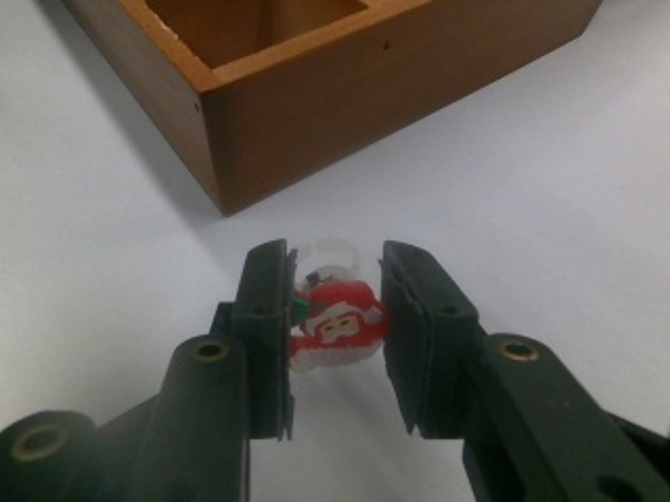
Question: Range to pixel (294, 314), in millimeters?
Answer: 87 mm

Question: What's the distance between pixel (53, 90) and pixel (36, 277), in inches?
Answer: 3.6 in

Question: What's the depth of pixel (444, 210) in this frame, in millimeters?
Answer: 158 mm

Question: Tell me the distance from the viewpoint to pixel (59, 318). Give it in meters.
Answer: 0.125 m

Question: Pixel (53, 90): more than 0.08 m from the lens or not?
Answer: Yep

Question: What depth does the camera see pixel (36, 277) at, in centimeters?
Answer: 13.2 cm

